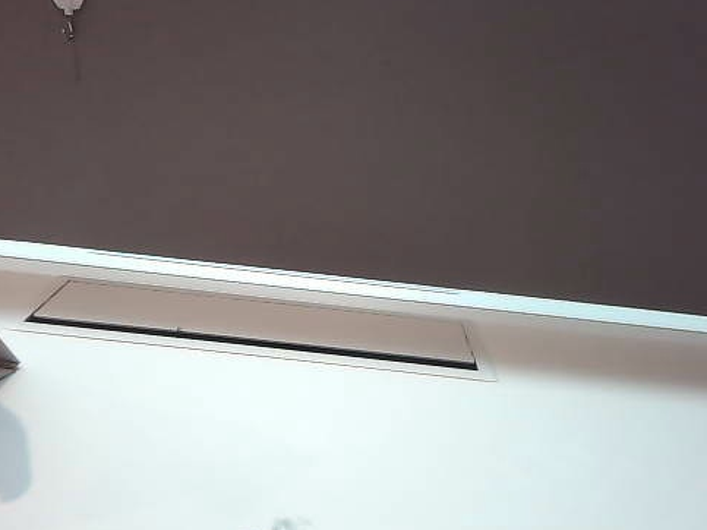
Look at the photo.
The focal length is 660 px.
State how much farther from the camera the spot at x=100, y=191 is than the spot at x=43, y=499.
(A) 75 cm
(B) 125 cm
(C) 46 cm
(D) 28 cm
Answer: D
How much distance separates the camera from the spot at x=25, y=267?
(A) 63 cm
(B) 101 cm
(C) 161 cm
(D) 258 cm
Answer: A
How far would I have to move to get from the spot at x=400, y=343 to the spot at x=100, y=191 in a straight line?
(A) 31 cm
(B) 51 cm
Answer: A
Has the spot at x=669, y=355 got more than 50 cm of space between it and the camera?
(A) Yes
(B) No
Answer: A
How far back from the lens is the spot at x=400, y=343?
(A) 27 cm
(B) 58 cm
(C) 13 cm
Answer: B
